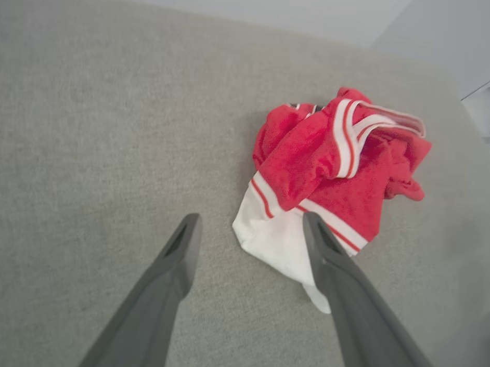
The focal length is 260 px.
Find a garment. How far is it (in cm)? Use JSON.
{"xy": [338, 155], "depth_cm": 20.3}
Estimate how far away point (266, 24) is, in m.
0.539
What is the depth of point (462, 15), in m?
0.713
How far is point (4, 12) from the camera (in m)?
0.229
